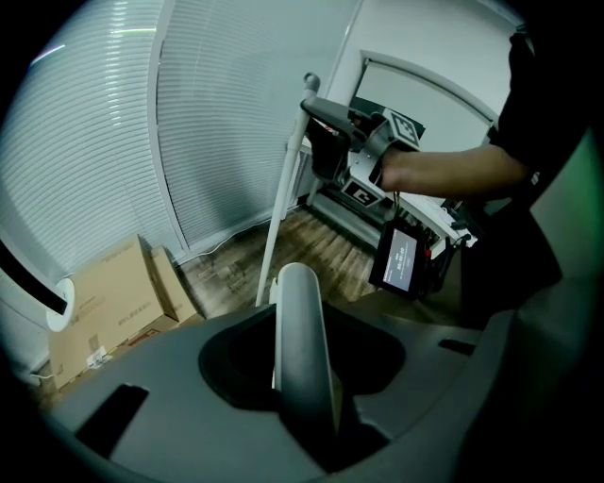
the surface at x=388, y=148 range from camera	15.8 cm
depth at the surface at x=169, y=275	50.0 cm
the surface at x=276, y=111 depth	69.9 cm
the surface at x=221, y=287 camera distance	78.2 cm
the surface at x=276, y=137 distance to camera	83.8 cm
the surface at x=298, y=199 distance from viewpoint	157.8 cm
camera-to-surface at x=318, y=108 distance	15.6 cm
